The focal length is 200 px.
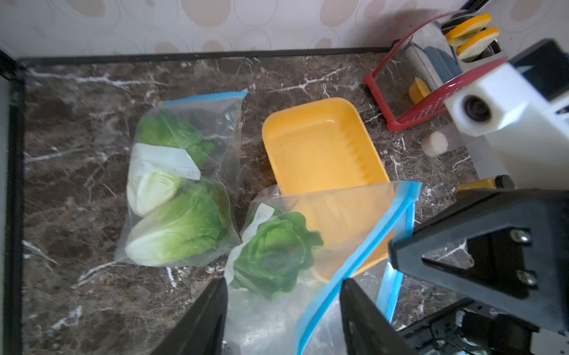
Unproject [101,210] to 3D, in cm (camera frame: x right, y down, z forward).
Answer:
(-35.1, 6.2, 38.6)

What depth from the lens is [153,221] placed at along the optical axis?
32.9 cm

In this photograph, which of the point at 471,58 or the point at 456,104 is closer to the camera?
the point at 456,104

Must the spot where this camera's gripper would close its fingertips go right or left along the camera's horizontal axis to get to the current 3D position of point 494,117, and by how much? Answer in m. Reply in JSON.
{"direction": "right", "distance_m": 0.129}

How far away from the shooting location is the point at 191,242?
0.321 m

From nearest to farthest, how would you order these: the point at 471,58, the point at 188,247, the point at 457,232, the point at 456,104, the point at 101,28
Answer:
the point at 457,232 → the point at 456,104 → the point at 188,247 → the point at 101,28 → the point at 471,58

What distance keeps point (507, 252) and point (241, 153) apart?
1.416ft

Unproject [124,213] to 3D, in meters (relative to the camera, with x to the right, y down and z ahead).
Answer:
(-0.311, 0.067, 0.393)

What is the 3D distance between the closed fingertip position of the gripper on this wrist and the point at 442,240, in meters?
0.102

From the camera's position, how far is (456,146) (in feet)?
1.742

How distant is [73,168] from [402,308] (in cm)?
76.1

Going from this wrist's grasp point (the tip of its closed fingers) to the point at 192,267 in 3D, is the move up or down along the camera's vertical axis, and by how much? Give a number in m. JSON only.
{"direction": "down", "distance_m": 0.118}

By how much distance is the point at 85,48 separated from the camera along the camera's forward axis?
0.453m

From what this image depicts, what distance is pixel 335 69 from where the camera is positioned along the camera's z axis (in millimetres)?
595

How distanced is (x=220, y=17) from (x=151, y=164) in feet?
1.222

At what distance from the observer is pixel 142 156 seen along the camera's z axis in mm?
328

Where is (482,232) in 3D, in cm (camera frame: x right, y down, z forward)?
(11.5, 3.0, 11.4)

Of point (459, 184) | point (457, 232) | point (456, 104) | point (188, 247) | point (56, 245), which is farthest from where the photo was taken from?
point (459, 184)

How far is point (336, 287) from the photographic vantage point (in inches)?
4.54

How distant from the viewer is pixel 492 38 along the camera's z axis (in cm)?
43.0

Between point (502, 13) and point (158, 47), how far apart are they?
3.048ft

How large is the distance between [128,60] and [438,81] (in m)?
0.719

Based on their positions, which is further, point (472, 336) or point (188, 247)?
point (472, 336)

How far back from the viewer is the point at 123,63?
0.467m

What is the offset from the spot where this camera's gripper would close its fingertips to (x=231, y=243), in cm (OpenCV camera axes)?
(-8.4, 5.3, 23.4)

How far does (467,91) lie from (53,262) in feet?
1.983

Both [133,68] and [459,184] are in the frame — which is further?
[459,184]
